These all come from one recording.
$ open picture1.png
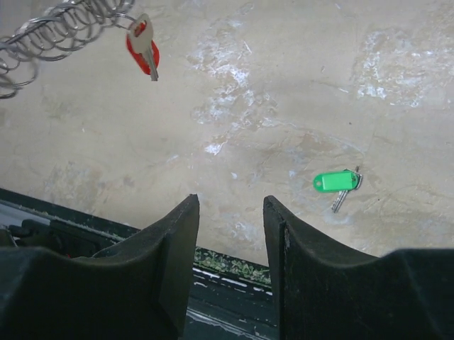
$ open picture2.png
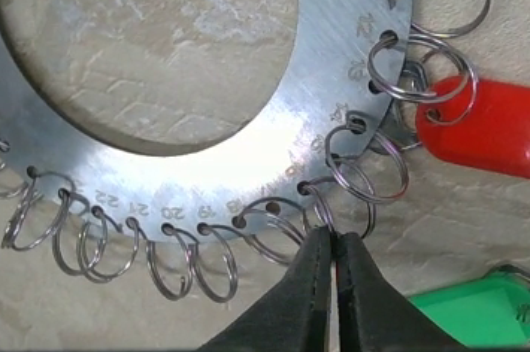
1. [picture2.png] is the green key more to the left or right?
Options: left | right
right
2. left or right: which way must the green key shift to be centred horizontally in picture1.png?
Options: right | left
left
